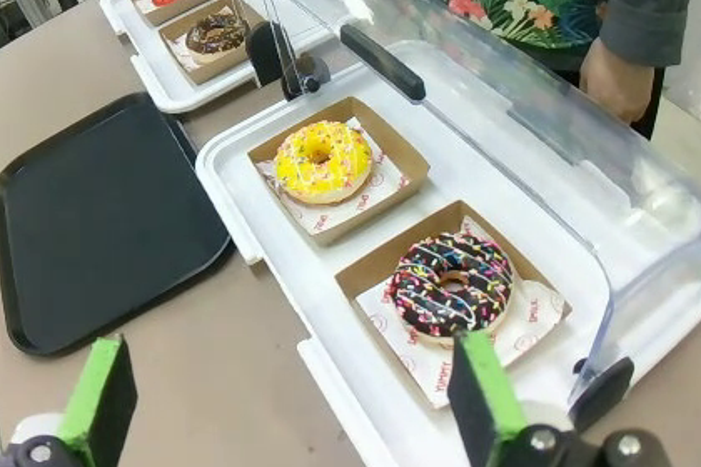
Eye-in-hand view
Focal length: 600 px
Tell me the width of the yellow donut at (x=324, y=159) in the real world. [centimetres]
Approximately 9.2cm.
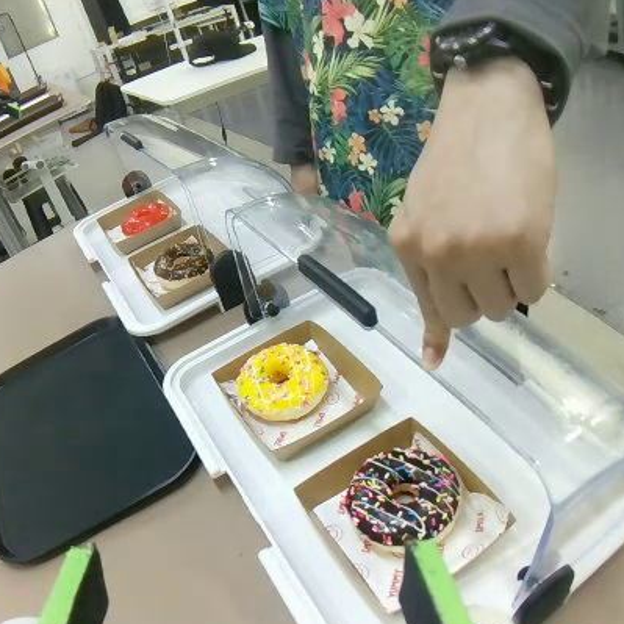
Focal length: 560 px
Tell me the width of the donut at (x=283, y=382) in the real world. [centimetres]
Approximately 9.3cm.
